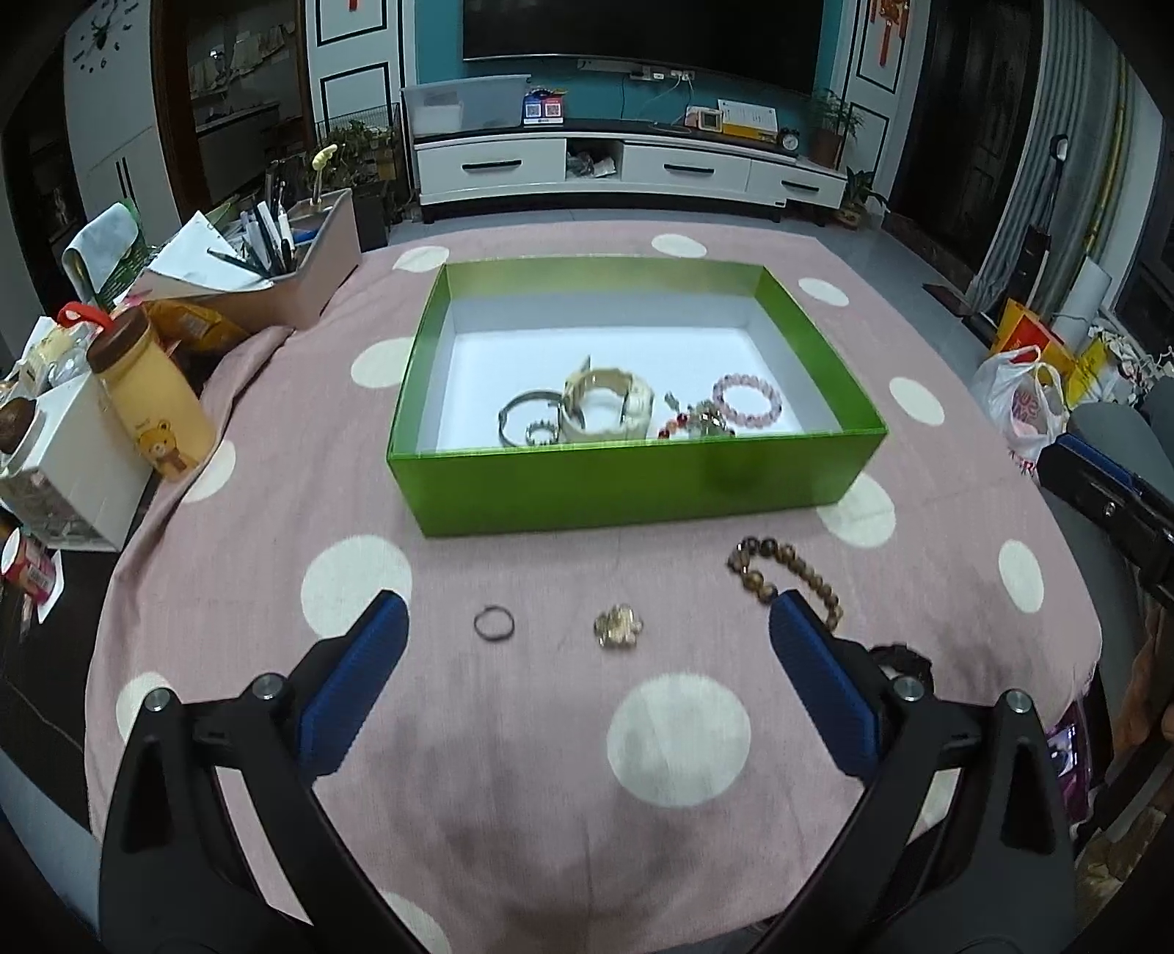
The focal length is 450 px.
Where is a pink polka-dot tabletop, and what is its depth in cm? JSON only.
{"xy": [514, 771], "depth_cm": 17.3}
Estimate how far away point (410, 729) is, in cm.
18.1
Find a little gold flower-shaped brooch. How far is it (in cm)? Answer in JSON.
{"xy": [618, 626], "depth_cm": 21.1}
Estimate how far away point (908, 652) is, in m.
0.19
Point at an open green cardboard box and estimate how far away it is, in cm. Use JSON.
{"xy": [632, 470], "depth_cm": 21.9}
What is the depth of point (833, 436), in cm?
21.7
